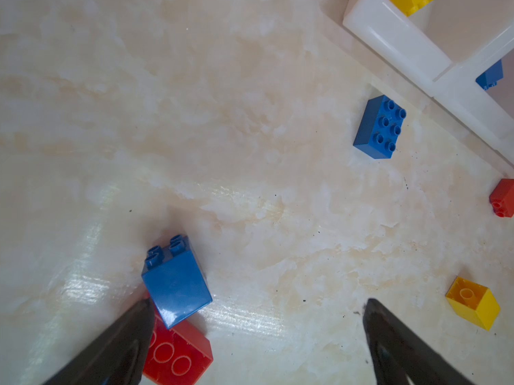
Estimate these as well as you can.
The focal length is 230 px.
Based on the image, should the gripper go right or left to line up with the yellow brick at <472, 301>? right
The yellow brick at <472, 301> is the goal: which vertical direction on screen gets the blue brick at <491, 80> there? down
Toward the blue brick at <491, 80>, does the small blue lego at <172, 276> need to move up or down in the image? up
